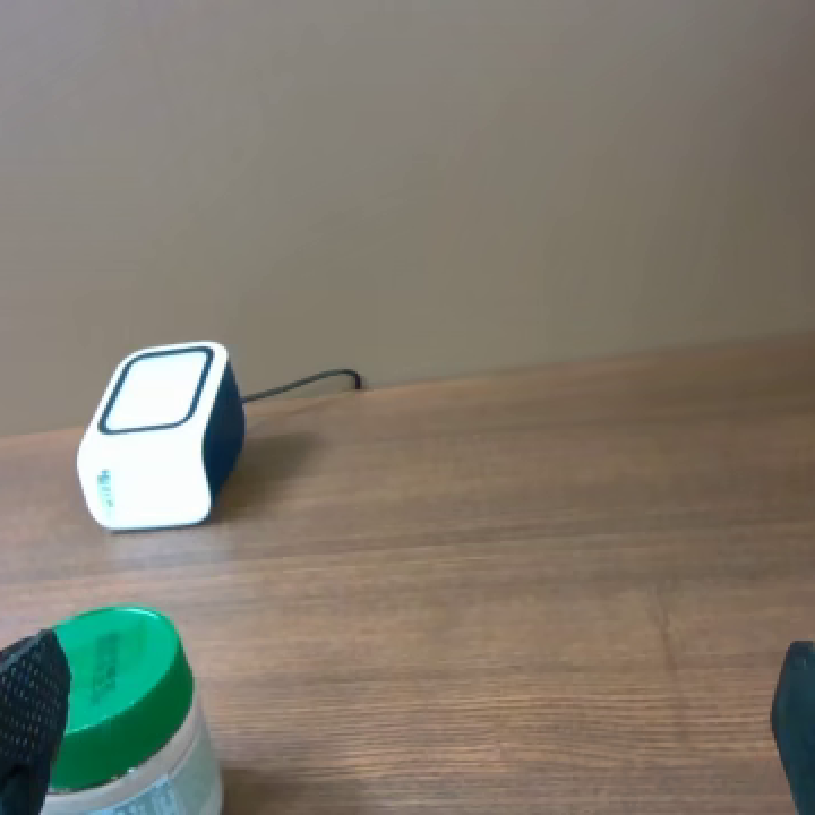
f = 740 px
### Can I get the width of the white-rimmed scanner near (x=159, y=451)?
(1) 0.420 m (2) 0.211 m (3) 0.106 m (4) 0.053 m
3

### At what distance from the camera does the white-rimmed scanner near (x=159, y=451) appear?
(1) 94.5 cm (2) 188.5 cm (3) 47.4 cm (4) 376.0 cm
3

